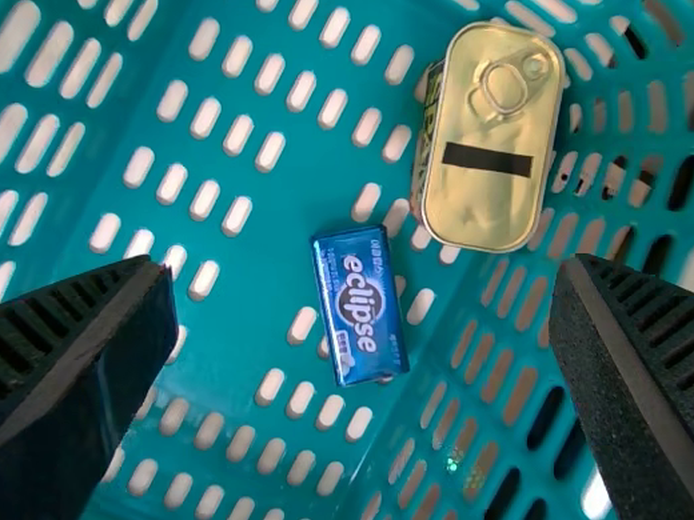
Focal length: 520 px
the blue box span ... 7.6 cm.
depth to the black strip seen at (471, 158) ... 23.8 cm.
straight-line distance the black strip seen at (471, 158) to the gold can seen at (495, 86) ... 3.5 cm.
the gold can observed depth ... 23.7 cm.
